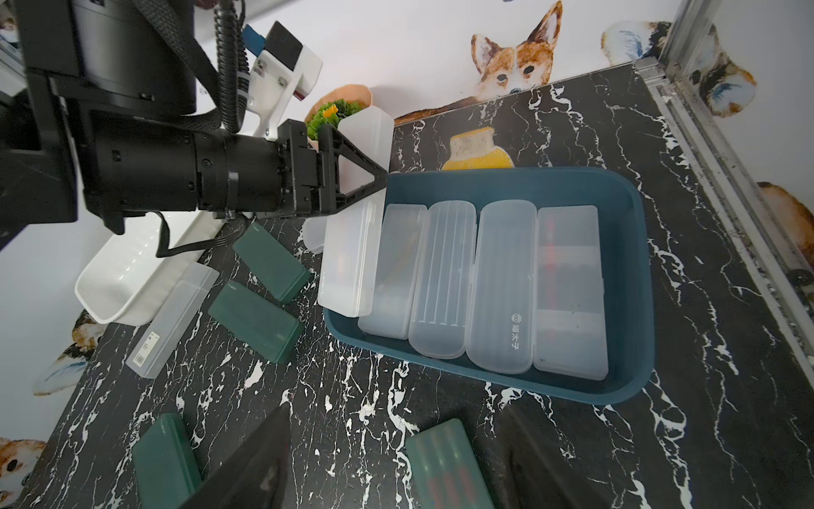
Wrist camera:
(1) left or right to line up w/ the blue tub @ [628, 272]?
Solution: Right.
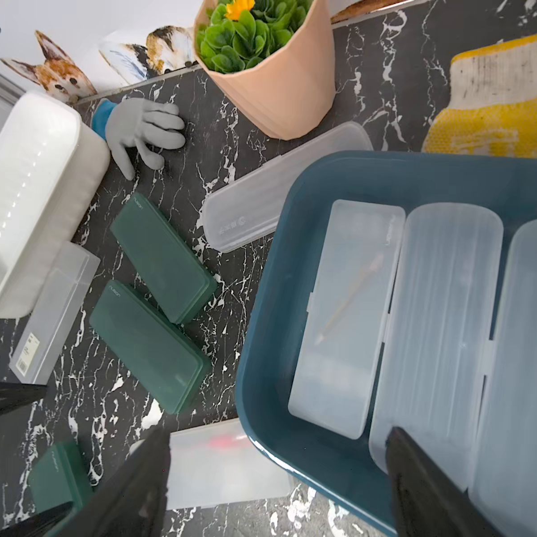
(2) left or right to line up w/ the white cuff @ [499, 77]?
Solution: Right.
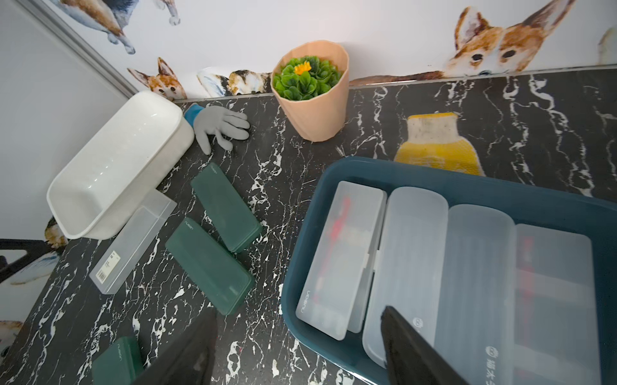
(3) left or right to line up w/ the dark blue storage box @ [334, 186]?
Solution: Right.
